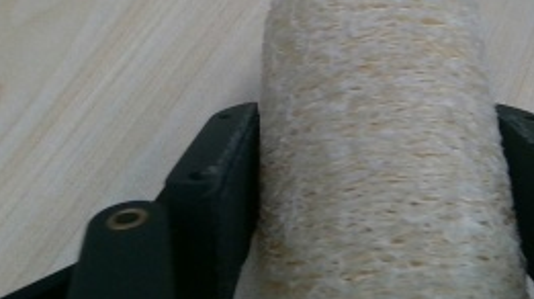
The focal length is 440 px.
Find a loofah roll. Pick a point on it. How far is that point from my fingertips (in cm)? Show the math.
Where the fingertips would meet: at (373, 134), depth: about 11.2 cm
Loofah roll: at (395, 277), depth: about 5.5 cm
Forward = object depth - fingertip depth = 5.5 - 11.2 = -5.7 cm
Right of the fingertips: about -0.3 cm
Down from the fingertips: about 1.4 cm
Total distance = sqrt(forward^2 + right^2 + down^2) = sqrt((-5.7)^2 + (-0.3)^2 + 1.4^2) = 5.9 cm
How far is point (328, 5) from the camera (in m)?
0.072
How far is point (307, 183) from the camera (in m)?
0.063
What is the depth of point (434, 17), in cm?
7.1
